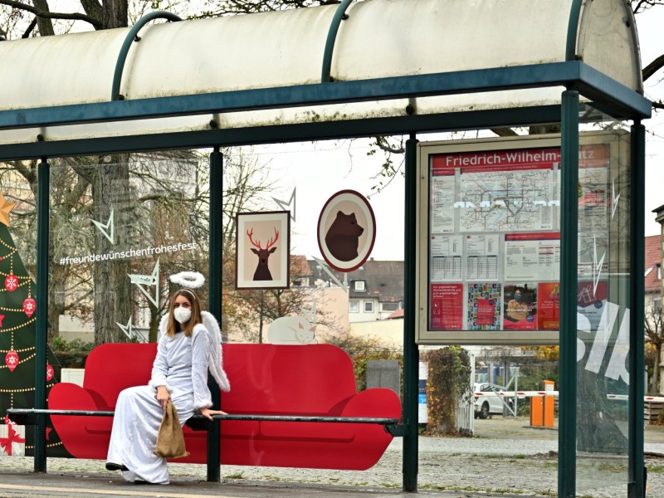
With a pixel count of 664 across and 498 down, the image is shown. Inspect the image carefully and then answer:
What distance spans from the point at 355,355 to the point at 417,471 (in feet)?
3.09

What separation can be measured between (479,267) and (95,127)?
3.34 meters

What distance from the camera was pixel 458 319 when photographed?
28.0ft

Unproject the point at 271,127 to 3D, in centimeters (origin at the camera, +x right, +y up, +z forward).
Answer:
(-45, 91, 926)

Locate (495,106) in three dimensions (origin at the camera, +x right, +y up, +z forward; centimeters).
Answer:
(113, 98, 859)

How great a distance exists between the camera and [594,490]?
762 centimetres

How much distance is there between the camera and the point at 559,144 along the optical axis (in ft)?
27.3

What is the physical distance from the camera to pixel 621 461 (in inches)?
318

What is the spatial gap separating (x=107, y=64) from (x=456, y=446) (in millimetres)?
3819

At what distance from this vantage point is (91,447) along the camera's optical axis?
9.60 m

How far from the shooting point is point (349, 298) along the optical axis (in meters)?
8.98

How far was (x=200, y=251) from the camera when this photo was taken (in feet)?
31.0

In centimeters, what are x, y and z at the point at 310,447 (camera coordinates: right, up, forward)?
(-15, -144, 900)

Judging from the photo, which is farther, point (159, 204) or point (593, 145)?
point (159, 204)

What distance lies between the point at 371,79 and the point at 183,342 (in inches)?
101

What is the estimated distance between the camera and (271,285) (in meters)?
9.19

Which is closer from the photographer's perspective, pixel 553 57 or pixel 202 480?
pixel 553 57

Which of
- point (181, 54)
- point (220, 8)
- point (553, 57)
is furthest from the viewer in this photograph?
point (220, 8)

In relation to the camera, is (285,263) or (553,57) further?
(285,263)

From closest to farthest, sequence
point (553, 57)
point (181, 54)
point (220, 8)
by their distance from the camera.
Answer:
point (553, 57)
point (181, 54)
point (220, 8)

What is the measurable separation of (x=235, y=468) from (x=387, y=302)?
2.48 metres

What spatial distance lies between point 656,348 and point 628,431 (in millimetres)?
24047

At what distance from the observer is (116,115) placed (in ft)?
28.2
